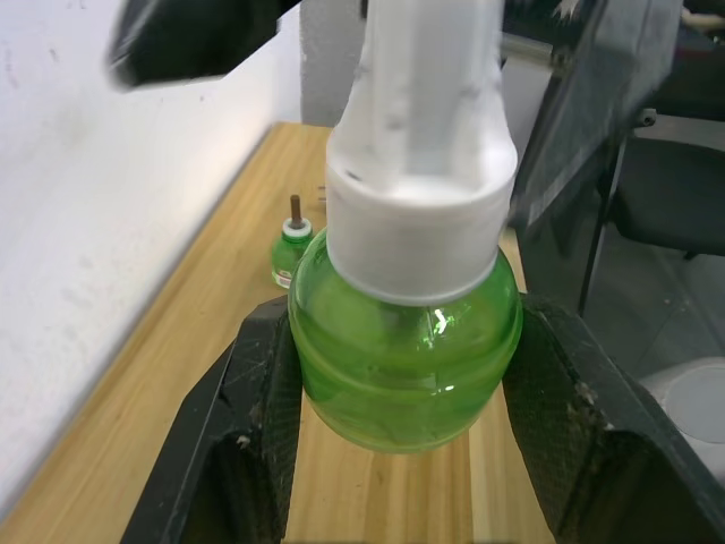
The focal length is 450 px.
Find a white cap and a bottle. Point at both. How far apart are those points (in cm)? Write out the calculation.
White cap: pixel (421, 152), depth ≈ 5.6 cm
Bottle: pixel (296, 238), depth ≈ 34.3 cm
Gap across the image ≈ 5.7 cm
Depth gap = 34.3 - 5.6 = 28.7 cm
Total distance = √(gap across the image² + depth gap²) = √(5.7² + 28.7²) = 29.3 cm
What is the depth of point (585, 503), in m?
0.06
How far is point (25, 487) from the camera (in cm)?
24.7
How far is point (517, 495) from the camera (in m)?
0.25
